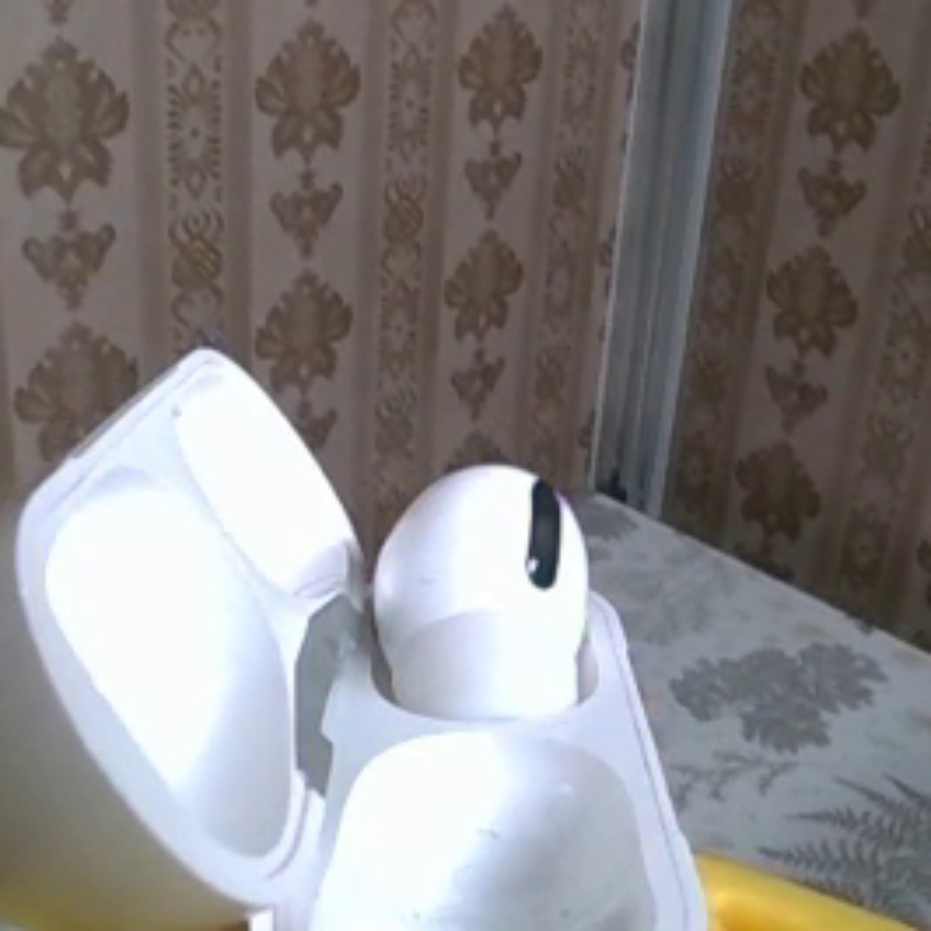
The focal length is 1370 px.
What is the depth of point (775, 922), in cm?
7.6
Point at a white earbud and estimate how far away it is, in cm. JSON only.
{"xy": [484, 561], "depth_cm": 8.9}
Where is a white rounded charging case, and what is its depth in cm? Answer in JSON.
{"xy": [148, 750], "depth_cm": 5.8}
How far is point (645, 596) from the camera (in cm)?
83.6
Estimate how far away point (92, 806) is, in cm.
5.2
